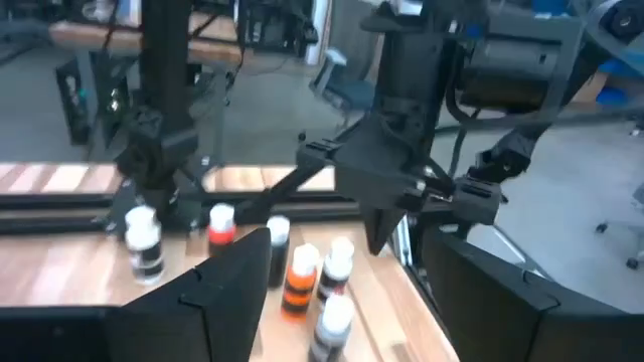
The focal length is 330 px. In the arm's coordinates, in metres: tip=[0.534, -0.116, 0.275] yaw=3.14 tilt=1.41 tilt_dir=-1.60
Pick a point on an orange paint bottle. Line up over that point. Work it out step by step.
Orange paint bottle: pixel (303, 270)
Spot straight below the gripper: below the image
Error right in the image: about -0.005 m
Error up in the image: about 0.177 m
Image right, in the arm's axes = (cos(yaw), sin(yaw)) = (cos(3.14), sin(3.14)) = (-1.000, 0.002)
Image up, in the arm's axes = (-sin(yaw), cos(yaw)) = (-0.002, -1.000)
Move = error right * image right + error up * image up = -0.005 * (-1.000, 0.002) + 0.177 * (-0.002, -1.000) = (0.005, -0.177) m
Target = tip + move = (0.534, -0.116) + (0.005, -0.177) = (0.539, -0.293) m
Length of the move = sqrt(0.005^2 + (-0.177)^2) = 0.177 m
Already lined up (within 0.02 m)? 0.177 >= 0.02, so no
